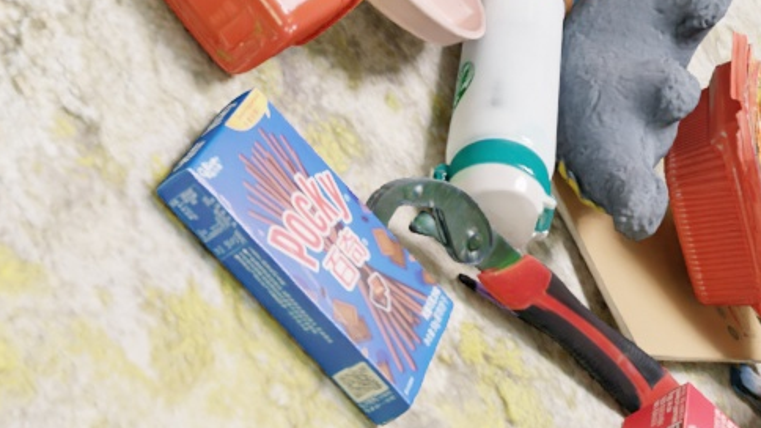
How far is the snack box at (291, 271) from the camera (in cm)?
70.0
